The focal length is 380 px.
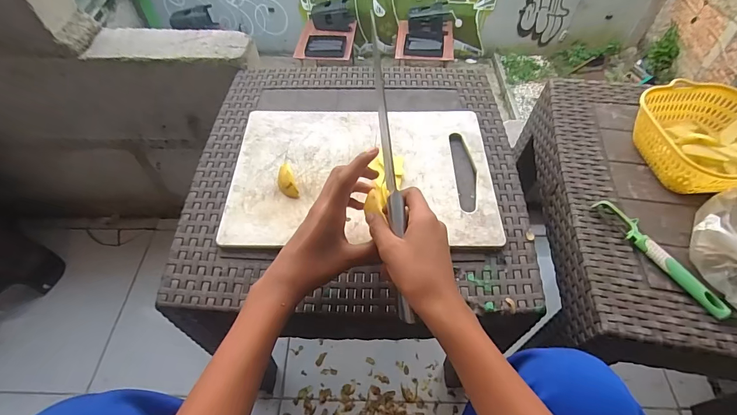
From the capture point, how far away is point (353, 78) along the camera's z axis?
651 mm

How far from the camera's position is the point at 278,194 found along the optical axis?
49.0 cm

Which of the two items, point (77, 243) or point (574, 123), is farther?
point (77, 243)

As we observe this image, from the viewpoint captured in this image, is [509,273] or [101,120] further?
[101,120]

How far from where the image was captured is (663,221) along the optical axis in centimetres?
48.6

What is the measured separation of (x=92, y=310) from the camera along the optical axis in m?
0.980

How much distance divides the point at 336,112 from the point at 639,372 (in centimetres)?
81.3

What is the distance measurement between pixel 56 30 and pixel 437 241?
70.6 cm

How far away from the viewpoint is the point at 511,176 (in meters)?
0.527

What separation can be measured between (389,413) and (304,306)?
18.20 inches

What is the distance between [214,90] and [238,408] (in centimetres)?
58.3

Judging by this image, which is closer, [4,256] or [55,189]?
[4,256]

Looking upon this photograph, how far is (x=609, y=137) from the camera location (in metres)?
0.571

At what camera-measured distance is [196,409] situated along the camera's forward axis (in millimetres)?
292

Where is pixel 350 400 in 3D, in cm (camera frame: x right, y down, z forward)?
(-3.6, 39.2, 76.6)

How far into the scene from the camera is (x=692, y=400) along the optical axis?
76.8 centimetres

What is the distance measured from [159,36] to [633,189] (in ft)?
2.679

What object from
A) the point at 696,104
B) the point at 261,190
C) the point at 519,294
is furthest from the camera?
the point at 696,104

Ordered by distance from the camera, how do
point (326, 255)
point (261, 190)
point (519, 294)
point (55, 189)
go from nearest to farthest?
point (326, 255)
point (519, 294)
point (261, 190)
point (55, 189)

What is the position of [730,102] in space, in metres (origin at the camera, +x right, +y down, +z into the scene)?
(0.520, -0.151, 0.543)

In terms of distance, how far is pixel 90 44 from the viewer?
65.7 cm

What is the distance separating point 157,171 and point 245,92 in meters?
0.417

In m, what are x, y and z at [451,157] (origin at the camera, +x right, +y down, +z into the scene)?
(0.117, -0.071, 0.531)
